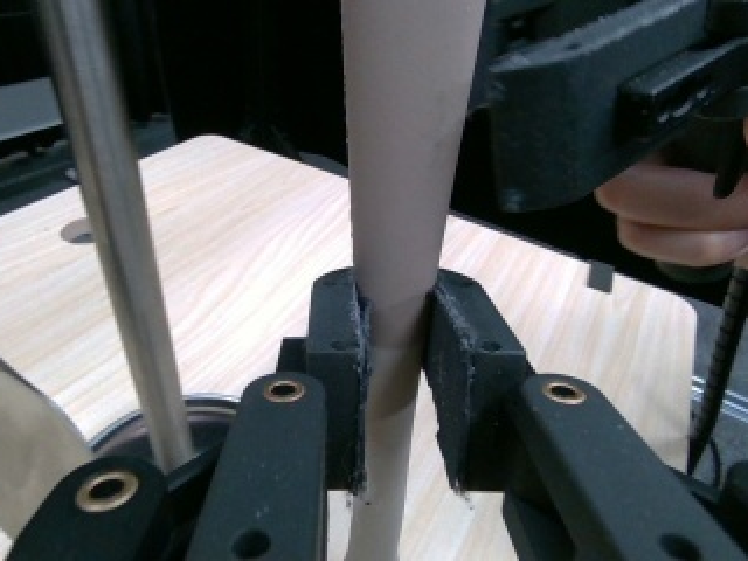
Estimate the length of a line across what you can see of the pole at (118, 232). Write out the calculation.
True span ~ 1.7 cm
Edge pixels: (94, 238), (149, 225)
Span in pixels = sqrt((149 - 94)**2 + (238 - 225)**2) = 57 px
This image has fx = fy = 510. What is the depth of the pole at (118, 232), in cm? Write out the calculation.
Depth = focal length * true span / span in pixels = 510 * 1.7 / 57 = 15.2 cm
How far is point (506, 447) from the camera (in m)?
0.076
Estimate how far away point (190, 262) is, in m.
0.457
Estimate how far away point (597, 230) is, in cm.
141.9
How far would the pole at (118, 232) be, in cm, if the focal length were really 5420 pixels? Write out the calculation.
Depth = focal length * true span / span in pixels = 5420 * 1.7 / 57 = 161.6 cm
